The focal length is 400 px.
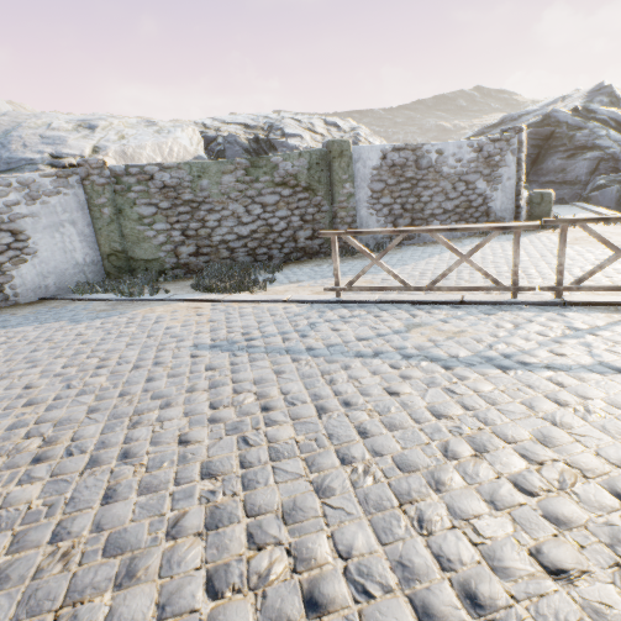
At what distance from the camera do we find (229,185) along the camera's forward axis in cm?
1062

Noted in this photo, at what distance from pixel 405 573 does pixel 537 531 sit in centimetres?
83

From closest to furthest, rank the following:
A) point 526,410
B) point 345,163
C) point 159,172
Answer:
point 526,410, point 159,172, point 345,163

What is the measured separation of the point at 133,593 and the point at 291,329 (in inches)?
160

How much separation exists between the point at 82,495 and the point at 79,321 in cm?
555

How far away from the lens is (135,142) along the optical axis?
12.2 meters

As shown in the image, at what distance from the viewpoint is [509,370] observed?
160 inches

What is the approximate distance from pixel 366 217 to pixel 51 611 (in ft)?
35.8

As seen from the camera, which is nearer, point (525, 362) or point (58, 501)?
point (58, 501)

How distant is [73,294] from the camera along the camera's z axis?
32.8 ft

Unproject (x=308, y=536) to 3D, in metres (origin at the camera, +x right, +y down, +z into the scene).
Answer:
(-0.01, 1.38, 2.44)

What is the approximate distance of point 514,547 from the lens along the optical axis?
2200 millimetres

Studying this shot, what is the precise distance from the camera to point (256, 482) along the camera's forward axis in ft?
9.68

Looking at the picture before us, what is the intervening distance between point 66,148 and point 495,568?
521 inches

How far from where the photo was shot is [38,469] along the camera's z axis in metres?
3.41

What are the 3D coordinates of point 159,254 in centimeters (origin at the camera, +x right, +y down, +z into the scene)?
(-401, -150, 1069)

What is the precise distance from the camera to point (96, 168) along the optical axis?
9.77 m

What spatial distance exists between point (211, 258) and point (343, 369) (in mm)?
7503

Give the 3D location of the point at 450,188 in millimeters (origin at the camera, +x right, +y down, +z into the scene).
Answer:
(4353, -3815, 12061)

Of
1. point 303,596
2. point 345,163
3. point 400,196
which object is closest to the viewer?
point 303,596

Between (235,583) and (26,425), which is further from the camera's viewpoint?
(26,425)

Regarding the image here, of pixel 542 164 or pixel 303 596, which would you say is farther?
pixel 542 164

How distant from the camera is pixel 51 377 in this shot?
5.28 meters
